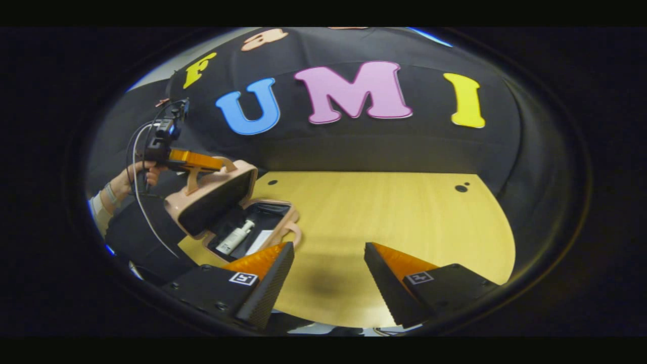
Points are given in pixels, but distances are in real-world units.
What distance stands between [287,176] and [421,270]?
73.1cm

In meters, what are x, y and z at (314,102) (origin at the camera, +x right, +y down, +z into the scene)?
(-0.035, -0.372, 0.448)

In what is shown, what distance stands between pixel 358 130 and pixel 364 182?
0.760 ft

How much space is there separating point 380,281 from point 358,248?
0.895 feet

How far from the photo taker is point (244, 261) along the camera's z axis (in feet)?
0.315

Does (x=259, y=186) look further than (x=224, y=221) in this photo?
Yes

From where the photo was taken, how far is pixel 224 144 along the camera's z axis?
2.045ft

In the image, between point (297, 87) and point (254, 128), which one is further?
point (254, 128)

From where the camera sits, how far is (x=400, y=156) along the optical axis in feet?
1.756

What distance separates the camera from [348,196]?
541mm

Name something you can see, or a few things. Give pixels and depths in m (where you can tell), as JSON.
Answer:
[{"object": "white pump bottle", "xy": [233, 237], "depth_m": 0.388}, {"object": "flat white packet", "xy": [260, 241]}, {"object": "lid handle", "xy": [194, 179]}, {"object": "yellow wooden table", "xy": [384, 212], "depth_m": 0.441}]

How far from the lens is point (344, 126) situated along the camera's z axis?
50.5cm

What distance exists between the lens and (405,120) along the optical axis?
41.1 centimetres

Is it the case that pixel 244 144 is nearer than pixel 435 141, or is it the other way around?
pixel 435 141

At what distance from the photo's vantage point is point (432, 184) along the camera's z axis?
48.7 cm

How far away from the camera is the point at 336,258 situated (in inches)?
13.46

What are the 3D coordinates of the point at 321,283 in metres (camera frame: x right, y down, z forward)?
(-0.005, 0.229, 0.287)

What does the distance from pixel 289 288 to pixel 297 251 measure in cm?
12.7
